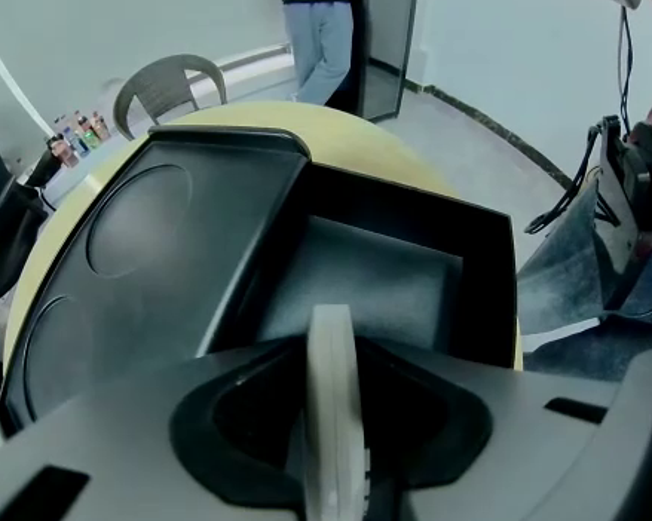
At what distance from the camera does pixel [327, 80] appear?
about 112.3 cm

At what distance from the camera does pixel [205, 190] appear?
about 10.6 cm

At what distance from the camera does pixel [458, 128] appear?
about 138.9 cm

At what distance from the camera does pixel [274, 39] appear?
about 134.1 cm

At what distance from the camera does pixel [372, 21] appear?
about 81.8 cm

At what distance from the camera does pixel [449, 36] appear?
about 114.4 cm

